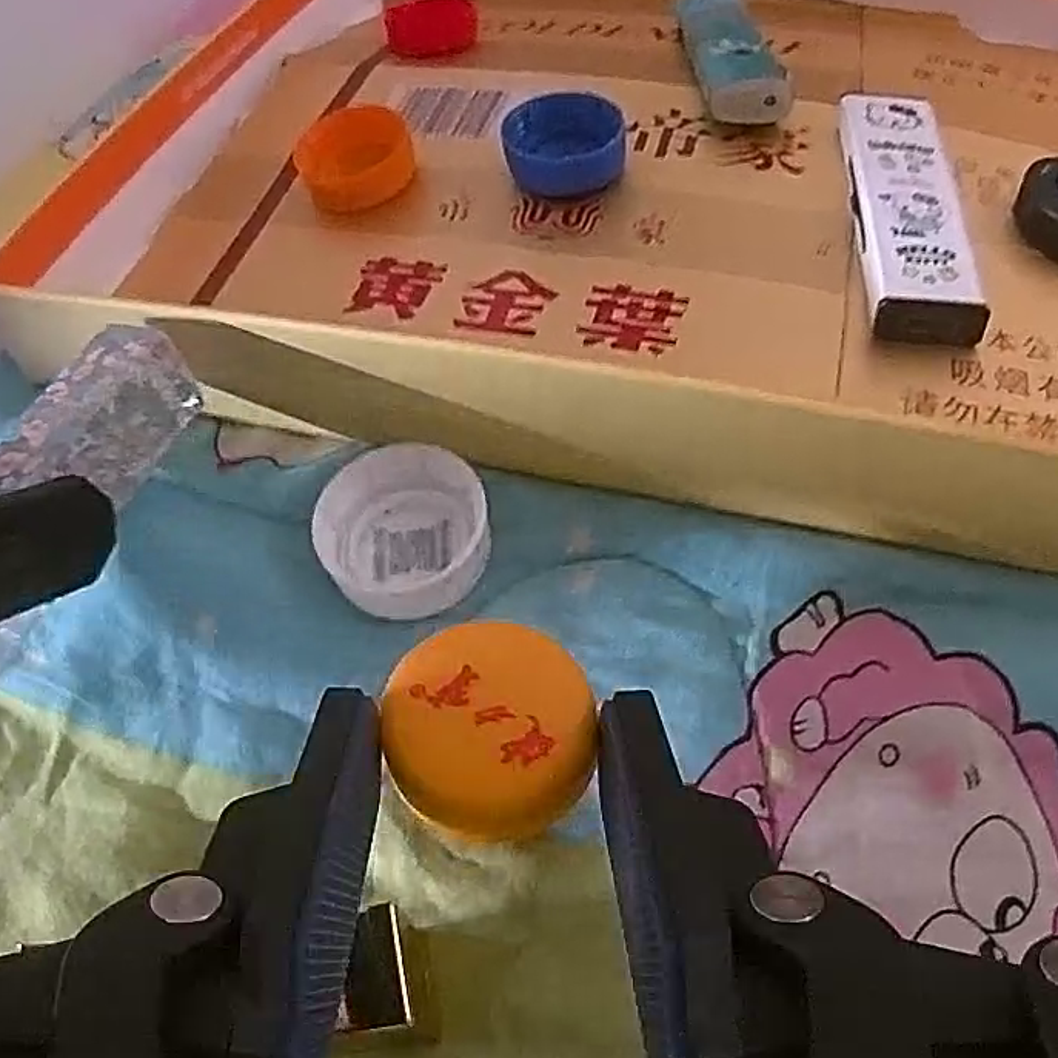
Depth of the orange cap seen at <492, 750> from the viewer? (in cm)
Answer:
11.7 centimeters
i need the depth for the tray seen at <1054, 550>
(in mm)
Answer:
142 millimeters
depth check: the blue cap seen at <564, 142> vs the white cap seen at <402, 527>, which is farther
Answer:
the blue cap
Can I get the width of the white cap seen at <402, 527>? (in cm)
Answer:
3.1 centimeters
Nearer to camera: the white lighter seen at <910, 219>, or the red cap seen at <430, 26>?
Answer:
the white lighter
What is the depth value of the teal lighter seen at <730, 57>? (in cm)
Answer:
23.2 centimeters
